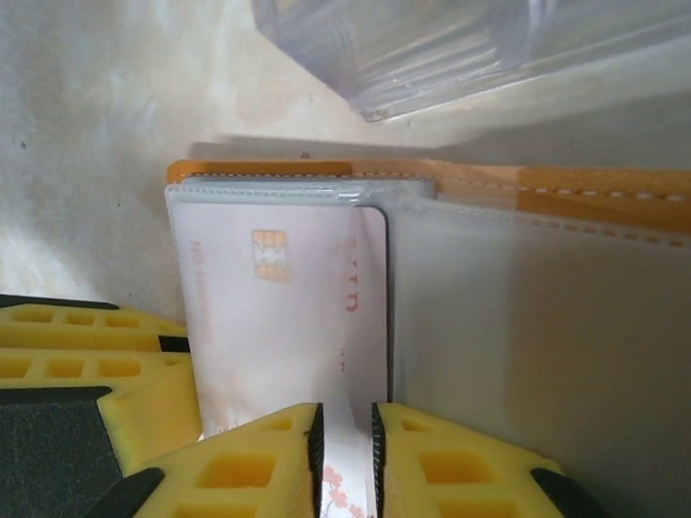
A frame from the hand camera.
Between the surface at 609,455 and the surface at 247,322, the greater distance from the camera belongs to the surface at 247,322.
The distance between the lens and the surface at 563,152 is 7.1 centimeters.
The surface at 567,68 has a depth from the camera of 6.8 centimeters.
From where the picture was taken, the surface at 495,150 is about 7.7 centimeters away.
